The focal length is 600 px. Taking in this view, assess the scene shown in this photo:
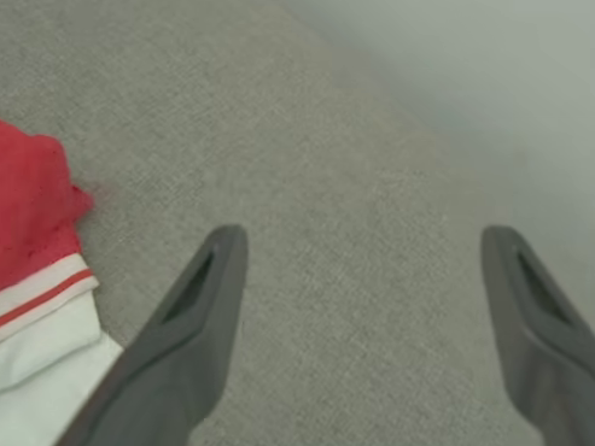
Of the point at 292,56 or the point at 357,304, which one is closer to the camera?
the point at 357,304

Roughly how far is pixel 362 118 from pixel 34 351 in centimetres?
21.8

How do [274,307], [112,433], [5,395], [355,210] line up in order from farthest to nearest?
[355,210] > [274,307] > [5,395] > [112,433]

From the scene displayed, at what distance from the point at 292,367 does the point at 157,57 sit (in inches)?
7.22

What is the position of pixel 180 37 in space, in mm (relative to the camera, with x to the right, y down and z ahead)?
(-67, -106, 341)

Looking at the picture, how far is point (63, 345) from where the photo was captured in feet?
0.775

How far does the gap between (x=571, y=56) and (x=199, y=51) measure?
284 mm

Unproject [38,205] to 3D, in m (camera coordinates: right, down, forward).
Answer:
(-0.100, -0.007, 0.236)

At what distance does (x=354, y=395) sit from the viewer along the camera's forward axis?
0.264m

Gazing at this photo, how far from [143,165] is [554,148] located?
1.187ft

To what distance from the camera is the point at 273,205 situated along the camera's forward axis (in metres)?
0.301

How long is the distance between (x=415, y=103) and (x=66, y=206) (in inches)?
14.90

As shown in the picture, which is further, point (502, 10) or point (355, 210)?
point (502, 10)

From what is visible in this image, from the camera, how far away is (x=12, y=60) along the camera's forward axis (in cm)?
29.8

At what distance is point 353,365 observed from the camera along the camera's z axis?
0.271 m

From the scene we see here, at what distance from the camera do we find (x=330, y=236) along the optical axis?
0.989 feet

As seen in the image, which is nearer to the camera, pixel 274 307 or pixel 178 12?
pixel 274 307

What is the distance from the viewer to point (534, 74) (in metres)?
0.461

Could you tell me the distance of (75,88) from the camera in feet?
0.987

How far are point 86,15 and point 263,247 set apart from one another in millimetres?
165

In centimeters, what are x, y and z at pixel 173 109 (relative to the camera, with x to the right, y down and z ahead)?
(-6.5, -6.0, 31.2)

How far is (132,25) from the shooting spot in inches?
13.13

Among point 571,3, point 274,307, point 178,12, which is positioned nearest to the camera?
point 274,307
